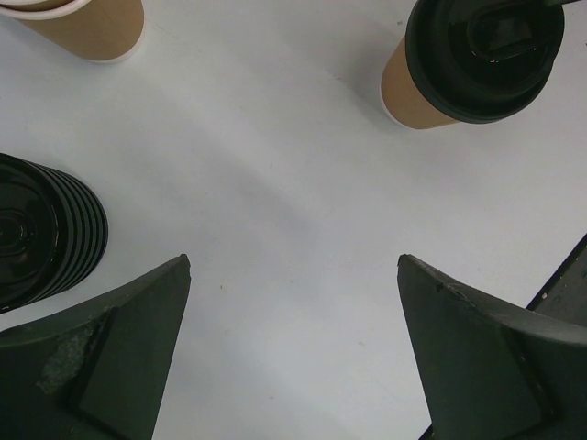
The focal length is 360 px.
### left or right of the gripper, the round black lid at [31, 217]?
left

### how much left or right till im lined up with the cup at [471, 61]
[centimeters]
9.5 right

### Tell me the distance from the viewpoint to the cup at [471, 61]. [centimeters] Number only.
18.8

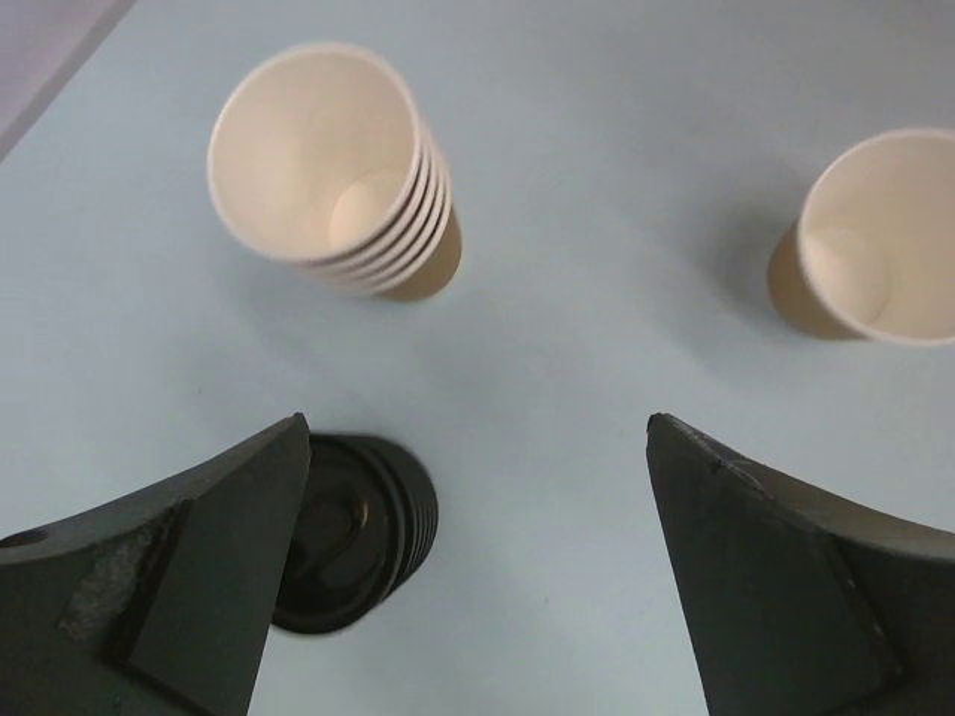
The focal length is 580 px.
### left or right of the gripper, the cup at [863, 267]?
right

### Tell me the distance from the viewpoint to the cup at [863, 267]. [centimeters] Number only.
31.1

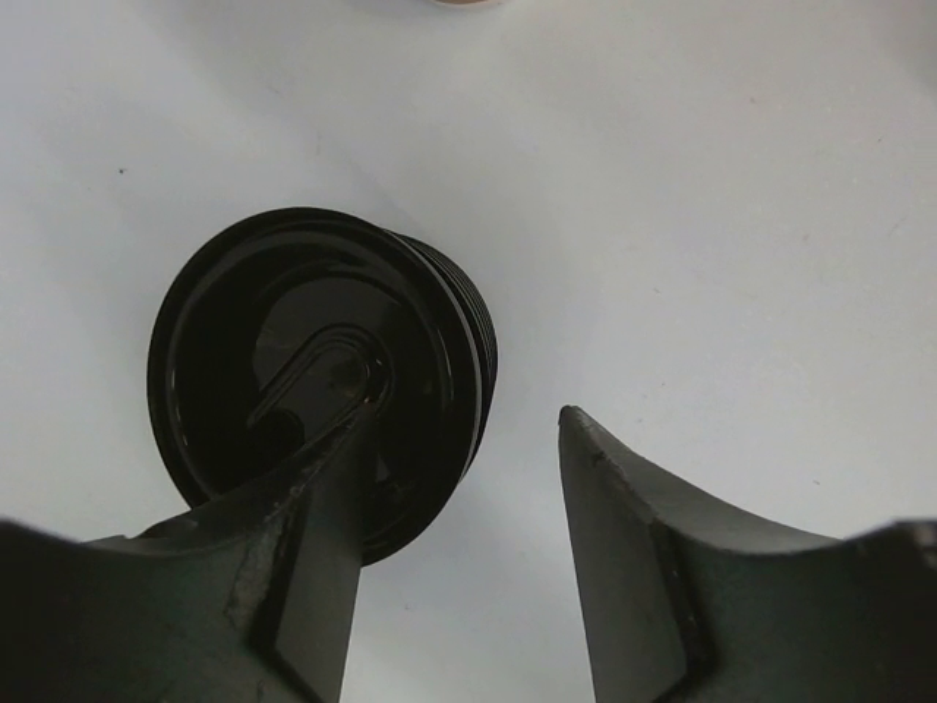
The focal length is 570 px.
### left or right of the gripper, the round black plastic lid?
left

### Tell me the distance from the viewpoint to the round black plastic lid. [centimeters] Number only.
15.5

